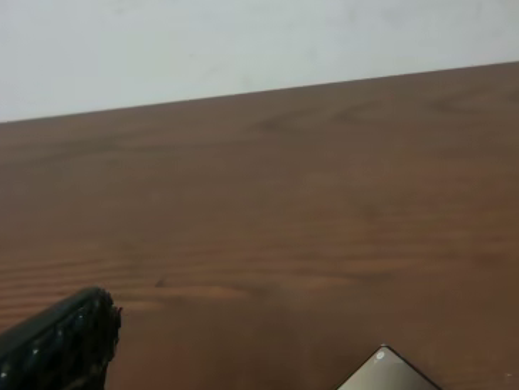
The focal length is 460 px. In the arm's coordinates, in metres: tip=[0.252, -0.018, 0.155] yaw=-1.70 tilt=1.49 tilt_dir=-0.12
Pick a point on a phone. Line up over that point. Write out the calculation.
Phone: pixel (386, 383)
Going straight down, the gripper lands: below the image
Error right in the image ≈ 0.018 m
Error up in the image ≈ 0.081 m
Image right, in the arm's axes = (cos(yaw), sin(yaw)) = (cos(-1.70), sin(-1.70)) = (-0.129, -0.992)
Image up, in the arm's axes = (-sin(yaw), cos(yaw)) = (0.992, -0.129)
Move = error right × image right + error up × image up = 0.018 × (-0.129, -0.992) + 0.081 × (0.992, -0.129) = (0.078, -0.028) m
New position = tip + move = (0.252, -0.018) + (0.078, -0.028) = (0.330, -0.046) m
Length of the move = √(0.078² + (-0.028)²) = 0.083 m
Lined up already (within 0.02 m)? 0.083 ≥ 0.02, so no
